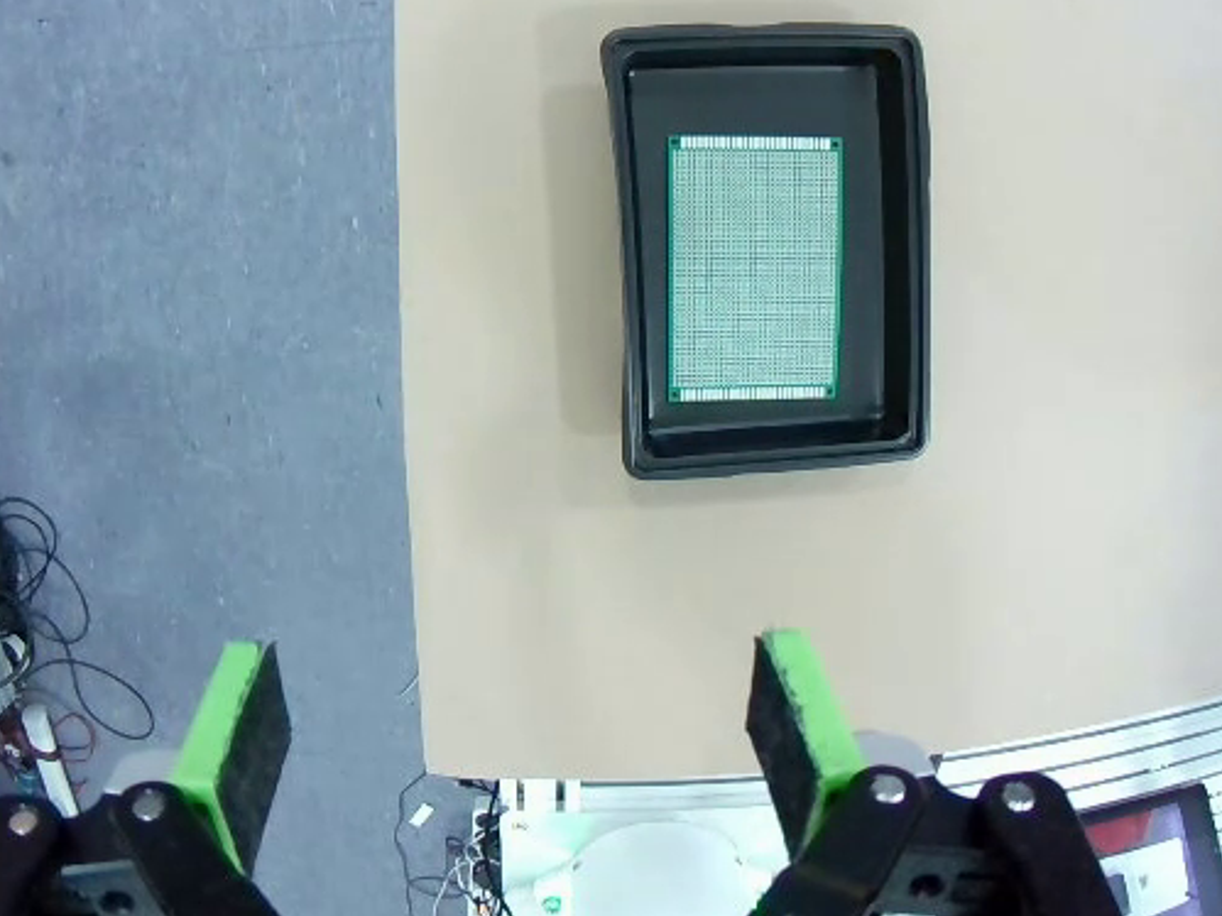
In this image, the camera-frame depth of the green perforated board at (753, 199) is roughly 38 cm.
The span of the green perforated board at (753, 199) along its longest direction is 12 cm.
